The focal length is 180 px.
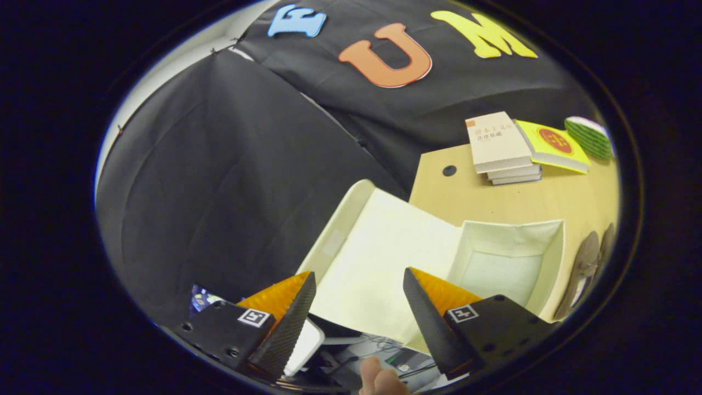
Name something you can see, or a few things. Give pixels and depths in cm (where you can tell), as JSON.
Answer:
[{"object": "wooden table", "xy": [510, 200], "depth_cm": 36.6}, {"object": "cream fabric storage box", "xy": [553, 249]}, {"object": "yellow book", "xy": [554, 145]}]

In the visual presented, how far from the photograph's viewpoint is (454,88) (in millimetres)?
452

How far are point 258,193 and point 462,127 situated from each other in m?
0.920

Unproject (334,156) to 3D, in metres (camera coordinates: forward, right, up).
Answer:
(0.788, -0.104, 0.254)

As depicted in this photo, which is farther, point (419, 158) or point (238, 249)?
point (419, 158)

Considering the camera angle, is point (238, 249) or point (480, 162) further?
point (238, 249)

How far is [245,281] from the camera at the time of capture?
0.692 m

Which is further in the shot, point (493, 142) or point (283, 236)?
point (283, 236)

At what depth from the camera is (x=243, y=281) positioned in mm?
686

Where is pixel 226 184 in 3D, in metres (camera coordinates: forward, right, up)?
(0.618, -0.556, 0.098)

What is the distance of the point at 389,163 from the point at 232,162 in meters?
0.782

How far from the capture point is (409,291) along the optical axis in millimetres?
124

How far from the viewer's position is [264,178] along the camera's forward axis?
2.259 feet

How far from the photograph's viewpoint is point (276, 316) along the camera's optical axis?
70 mm

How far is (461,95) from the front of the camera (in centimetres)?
46.3

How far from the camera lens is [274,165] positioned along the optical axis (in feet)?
2.279

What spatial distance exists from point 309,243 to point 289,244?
9.8 cm

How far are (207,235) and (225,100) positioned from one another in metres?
0.706
